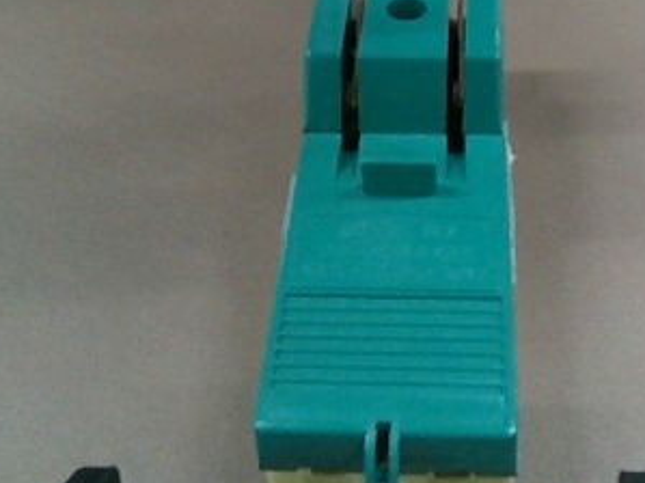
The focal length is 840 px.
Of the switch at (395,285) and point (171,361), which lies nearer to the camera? switch at (395,285)
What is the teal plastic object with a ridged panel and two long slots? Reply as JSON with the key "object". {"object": "electrical knife switch"}
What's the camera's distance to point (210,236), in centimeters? 20.3
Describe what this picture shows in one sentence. A teal electrical knife switch lies on a plain greyish-brown surface, with small dark tips just visible at the bottom left and right edges.
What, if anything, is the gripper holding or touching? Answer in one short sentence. The gripper does not appear to be holding or touching anything.
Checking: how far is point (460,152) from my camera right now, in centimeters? 17.2
